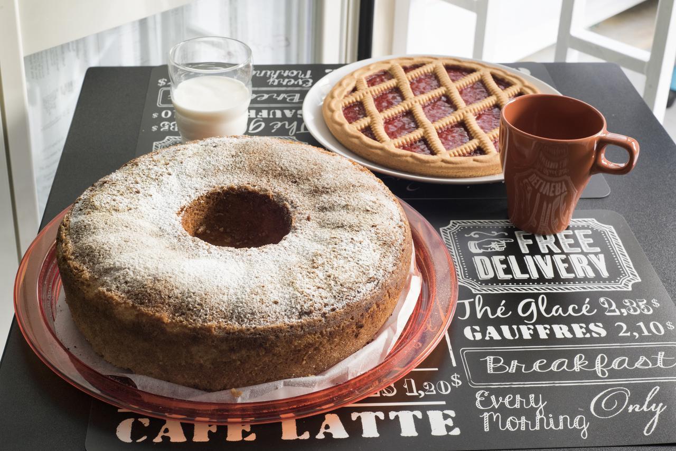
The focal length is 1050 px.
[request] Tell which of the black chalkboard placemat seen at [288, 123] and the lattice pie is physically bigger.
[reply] the black chalkboard placemat
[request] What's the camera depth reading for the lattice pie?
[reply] about 105.3 centimetres
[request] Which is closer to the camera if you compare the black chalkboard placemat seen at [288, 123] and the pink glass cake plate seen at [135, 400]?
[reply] the pink glass cake plate
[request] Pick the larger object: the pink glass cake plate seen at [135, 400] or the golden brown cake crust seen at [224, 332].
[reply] the pink glass cake plate
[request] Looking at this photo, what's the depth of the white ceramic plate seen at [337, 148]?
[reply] about 99.8 centimetres
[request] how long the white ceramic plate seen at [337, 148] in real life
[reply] about 25.6 centimetres
